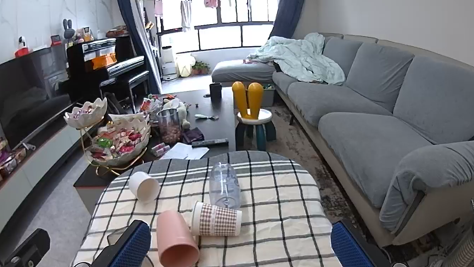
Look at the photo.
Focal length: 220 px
### Looking at this picture, how long is the patterned cup at <210, 220>? A rough figure will do.
94 millimeters

### Distance of the white cup at <145, 188> from the lens? A rough figure will do.
492 millimeters

### How far away does the pink cup at <179, 252> sit from the point where this was shot? A rough figure will do.
370 millimeters

